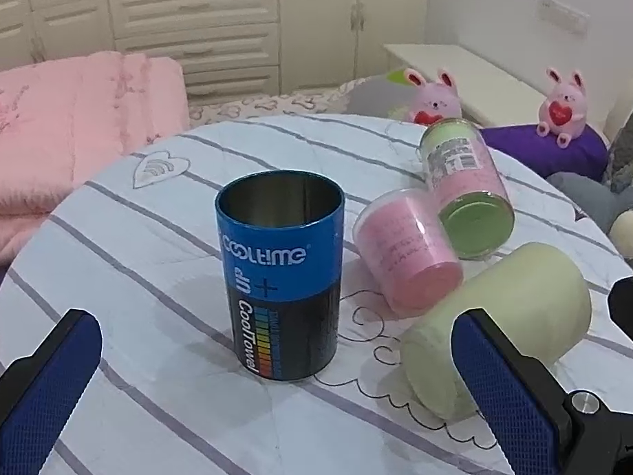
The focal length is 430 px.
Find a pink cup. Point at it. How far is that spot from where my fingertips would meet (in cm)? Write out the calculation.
Where the fingertips would meet: pixel (272, 301), depth ≈ 13.1 cm
Pink cup: pixel (403, 246), depth ≈ 25.9 cm
Ahead = object depth - fingertip depth = 25.9 - 13.1 = 12.8 cm
Right of the fingertips ≈ 8.3 cm
Down from the fingertips ≈ 0.0 cm
Total distance = √(ahead² + right² + down²) = √(12.8² + 8.3² + 0.0²) = 15.3 cm
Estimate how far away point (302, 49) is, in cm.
200.5
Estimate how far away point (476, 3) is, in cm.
155.1
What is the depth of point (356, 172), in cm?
42.1
